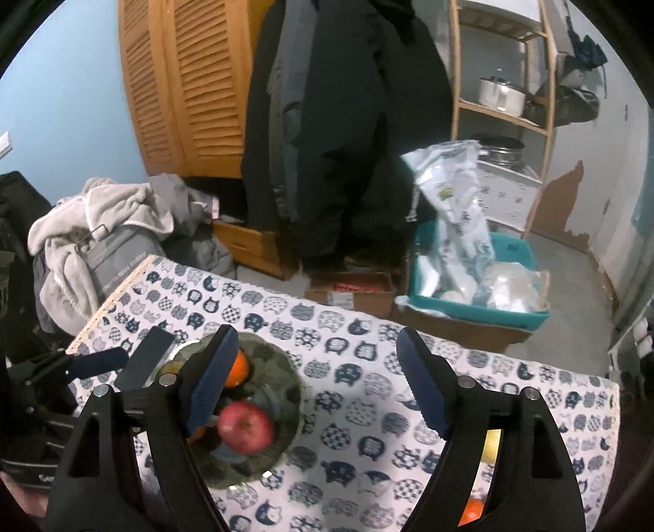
- Estimate the camera's range to the spot at pixel [516, 371].
- Around 0.282 metres.
- Which is nearest the camera out of the spot at pixel [309, 233] and the spot at pixel [411, 394]?
- The spot at pixel [411, 394].
- Would the spot at pixel [310, 212] be more than 0.2 metres from the camera in this shot?
- Yes.
- depth from camera for the spot at pixel [328, 465]
- Roughly 0.230 metres.
- If I'm looking through this camera, how far away is the spot at pixel [113, 258]?
- About 0.478 metres.
- Report the point-to-point distance between the spot at pixel [328, 465] and the spot at pixel [371, 123].
- Close to 0.571 metres.
